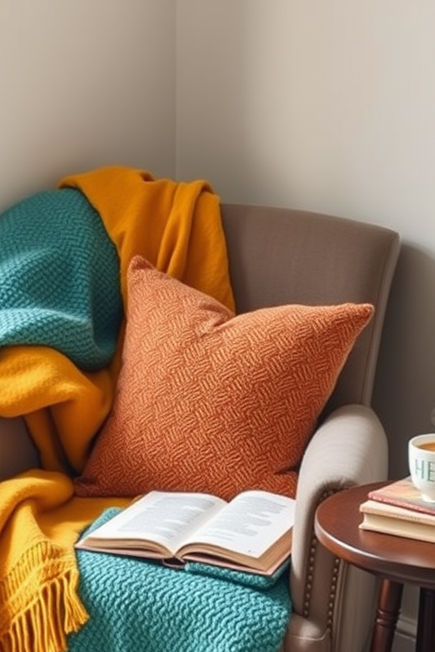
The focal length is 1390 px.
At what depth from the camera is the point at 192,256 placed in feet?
8.57

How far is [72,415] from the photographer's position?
2341 mm

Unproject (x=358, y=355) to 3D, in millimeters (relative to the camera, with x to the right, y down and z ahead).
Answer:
(246, 51, 2434)

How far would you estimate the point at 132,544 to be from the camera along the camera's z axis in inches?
78.9

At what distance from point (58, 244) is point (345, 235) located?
513mm

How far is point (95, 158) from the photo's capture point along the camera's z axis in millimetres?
2829

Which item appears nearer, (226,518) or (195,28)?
(226,518)

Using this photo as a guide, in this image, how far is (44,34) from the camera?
270 cm

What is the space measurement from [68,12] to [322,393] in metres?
0.96

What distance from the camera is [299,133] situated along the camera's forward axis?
272cm

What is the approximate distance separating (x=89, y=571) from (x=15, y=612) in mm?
122

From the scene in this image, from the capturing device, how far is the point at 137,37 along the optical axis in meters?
2.87

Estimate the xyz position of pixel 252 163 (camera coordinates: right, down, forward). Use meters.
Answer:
(0.07, -0.33, 2.83)

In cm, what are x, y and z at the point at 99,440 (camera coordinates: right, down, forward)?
(-20, 20, 238)

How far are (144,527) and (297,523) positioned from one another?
0.24m

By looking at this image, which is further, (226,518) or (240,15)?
(240,15)

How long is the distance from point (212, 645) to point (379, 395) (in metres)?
0.87

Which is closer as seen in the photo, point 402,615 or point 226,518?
point 226,518

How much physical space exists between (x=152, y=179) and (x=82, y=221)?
0.21 meters

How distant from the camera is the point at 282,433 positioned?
228cm

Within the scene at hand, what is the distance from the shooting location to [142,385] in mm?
2351
